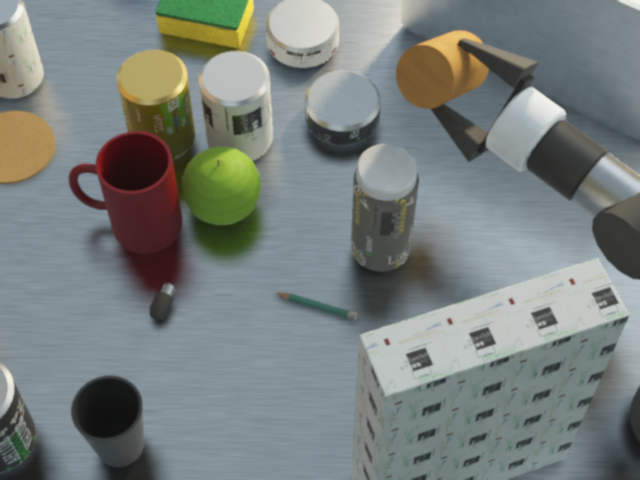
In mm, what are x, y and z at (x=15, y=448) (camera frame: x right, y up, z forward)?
(-285, -195, 1154)

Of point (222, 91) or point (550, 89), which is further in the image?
point (550, 89)

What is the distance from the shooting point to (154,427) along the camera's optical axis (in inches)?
47.42

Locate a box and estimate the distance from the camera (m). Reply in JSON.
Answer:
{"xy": [485, 380], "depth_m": 0.943}

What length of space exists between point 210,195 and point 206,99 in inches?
4.06

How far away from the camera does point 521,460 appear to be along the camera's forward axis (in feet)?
3.747

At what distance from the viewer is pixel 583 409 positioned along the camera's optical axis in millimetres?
1082

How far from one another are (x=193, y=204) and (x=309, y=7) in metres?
0.308

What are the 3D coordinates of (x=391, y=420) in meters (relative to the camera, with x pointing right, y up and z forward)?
(0.055, -0.138, 0.944)

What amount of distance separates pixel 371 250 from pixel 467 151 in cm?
14.8

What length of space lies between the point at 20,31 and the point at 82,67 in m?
0.115

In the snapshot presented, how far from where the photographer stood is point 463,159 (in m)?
1.371

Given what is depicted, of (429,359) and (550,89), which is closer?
(429,359)

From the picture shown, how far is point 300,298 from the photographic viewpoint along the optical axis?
4.168 feet

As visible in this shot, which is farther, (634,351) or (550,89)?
(550,89)

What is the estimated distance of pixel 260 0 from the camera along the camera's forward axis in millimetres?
1494

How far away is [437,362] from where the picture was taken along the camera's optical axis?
36.00 inches

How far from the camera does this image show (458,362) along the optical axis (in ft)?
3.000
